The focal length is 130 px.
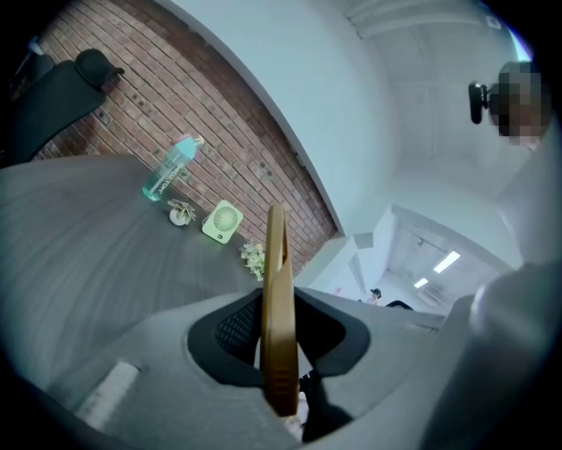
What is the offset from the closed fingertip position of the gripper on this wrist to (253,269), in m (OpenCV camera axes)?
(-0.117, 0.148, 0.441)

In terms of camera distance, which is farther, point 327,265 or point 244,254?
point 327,265

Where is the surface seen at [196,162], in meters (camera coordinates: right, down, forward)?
(-0.433, -0.321, 0.596)

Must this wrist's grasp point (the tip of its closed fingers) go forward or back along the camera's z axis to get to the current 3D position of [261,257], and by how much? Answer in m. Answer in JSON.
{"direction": "forward", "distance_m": 0.482}

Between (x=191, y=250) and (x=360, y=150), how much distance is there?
1.364m

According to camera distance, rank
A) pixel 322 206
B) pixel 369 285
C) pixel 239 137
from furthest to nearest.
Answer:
1. pixel 369 285
2. pixel 322 206
3. pixel 239 137

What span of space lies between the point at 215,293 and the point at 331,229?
1.364 metres

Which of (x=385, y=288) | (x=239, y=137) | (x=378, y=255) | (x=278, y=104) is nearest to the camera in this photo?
(x=278, y=104)

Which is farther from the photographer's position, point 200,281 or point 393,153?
point 393,153

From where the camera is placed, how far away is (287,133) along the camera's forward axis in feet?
2.265

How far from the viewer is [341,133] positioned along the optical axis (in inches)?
31.56

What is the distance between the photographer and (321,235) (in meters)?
1.377

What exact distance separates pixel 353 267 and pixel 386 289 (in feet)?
12.877

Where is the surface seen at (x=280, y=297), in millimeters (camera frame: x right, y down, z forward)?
(1, 53, 86)

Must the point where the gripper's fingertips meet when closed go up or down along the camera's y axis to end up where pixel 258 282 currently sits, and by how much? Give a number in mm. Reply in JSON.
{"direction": "down", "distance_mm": 195}

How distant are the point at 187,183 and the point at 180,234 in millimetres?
397

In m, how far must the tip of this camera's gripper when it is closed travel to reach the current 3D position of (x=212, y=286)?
0.283

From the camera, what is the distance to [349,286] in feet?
9.214

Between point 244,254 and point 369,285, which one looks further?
point 369,285

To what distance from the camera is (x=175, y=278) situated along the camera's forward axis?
0.740 feet

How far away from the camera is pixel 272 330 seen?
7.5 cm

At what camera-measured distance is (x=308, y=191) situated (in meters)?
1.043

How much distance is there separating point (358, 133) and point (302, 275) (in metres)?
1.506

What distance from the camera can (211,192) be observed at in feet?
2.292

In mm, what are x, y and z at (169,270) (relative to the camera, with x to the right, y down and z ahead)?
(-233, 102, 229)

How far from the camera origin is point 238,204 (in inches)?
31.91

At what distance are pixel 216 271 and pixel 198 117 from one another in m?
0.729
